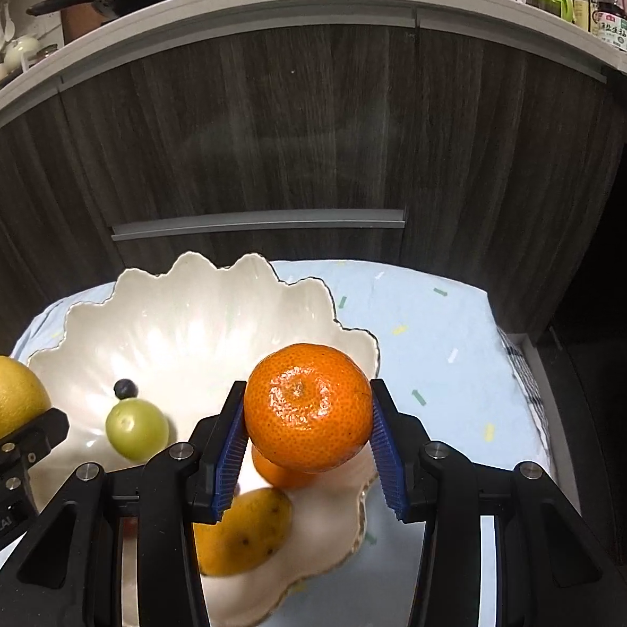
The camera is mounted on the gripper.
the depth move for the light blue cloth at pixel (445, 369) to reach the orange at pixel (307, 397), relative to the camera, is closer
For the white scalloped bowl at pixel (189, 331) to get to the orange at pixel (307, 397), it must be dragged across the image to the right.
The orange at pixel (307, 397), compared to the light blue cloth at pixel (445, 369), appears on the left side in the image.
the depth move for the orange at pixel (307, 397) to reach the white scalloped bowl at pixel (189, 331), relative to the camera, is farther
